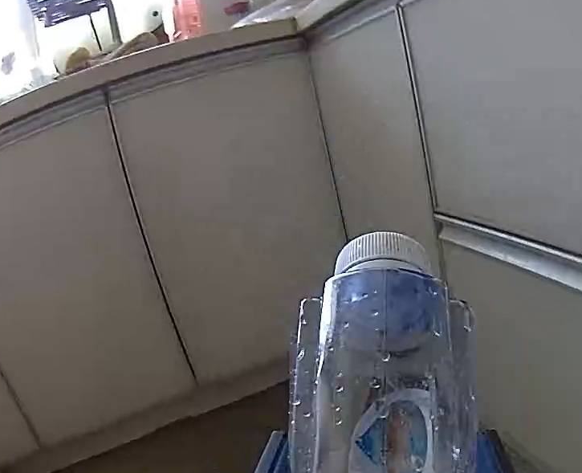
closest between the spot at pixel (531, 190) and the spot at pixel (255, 434):
the spot at pixel (531, 190)
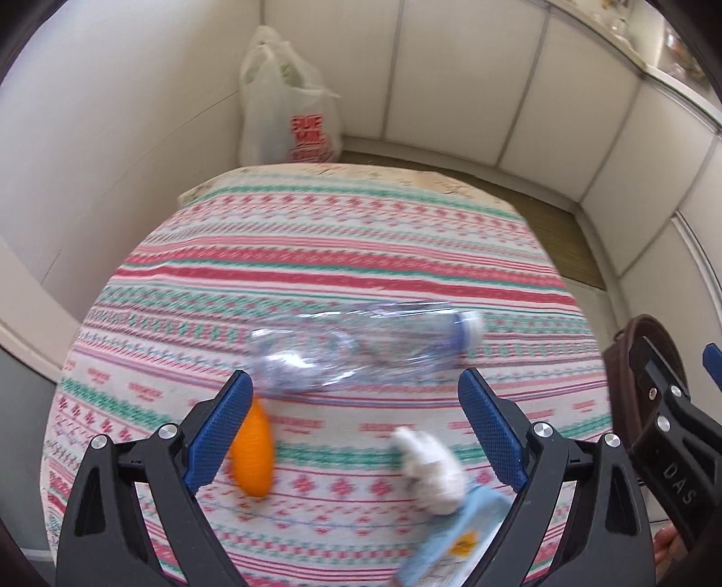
closest between the spot at pixel (333, 408) and the spot at pixel (500, 447):
the spot at pixel (500, 447)
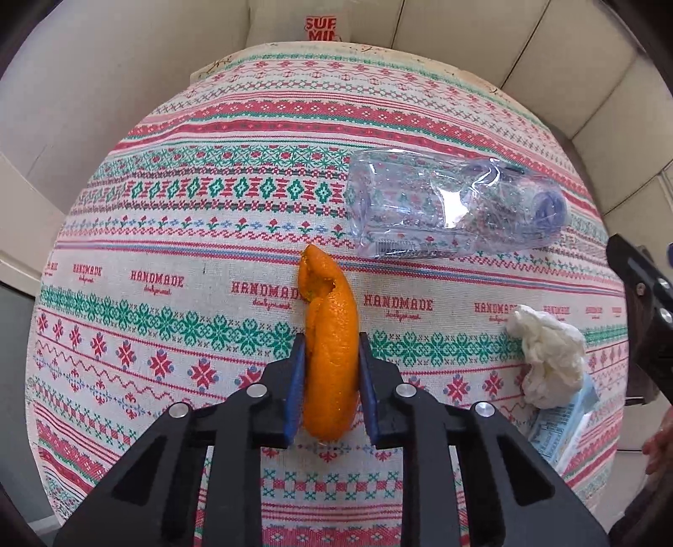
closest between the spot at pixel (345, 440) and the spot at pixel (446, 116):
the spot at pixel (345, 440)
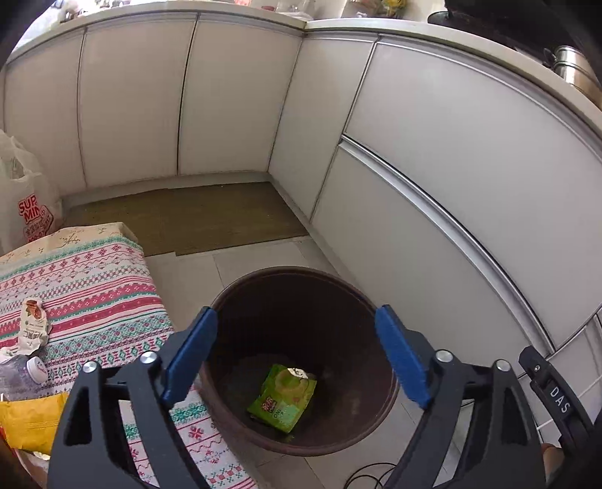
closest between the spot at pixel (323, 100) and the spot at pixel (353, 429):
the spot at pixel (353, 429)
